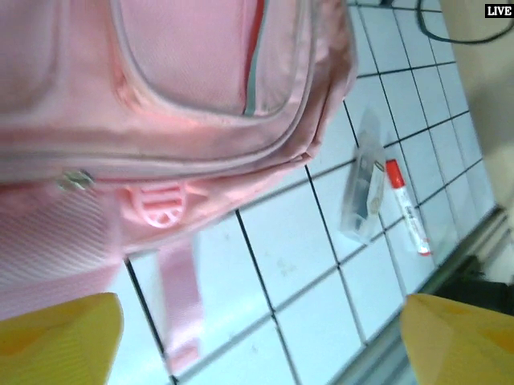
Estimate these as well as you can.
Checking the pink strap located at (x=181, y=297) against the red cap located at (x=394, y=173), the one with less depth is the pink strap.
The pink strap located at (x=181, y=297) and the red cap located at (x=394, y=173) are 316 mm apart.
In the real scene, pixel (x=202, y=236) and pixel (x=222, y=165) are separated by 71 mm, point to point.
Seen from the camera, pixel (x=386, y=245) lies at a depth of 404 mm.
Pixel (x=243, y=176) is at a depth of 233 mm.
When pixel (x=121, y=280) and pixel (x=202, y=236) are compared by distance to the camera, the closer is pixel (x=121, y=280).
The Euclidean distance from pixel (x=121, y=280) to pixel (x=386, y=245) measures 319 mm.
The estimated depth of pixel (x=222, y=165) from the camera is 219 mm.
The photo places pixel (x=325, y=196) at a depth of 351 mm.
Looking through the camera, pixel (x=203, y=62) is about 194 mm away.
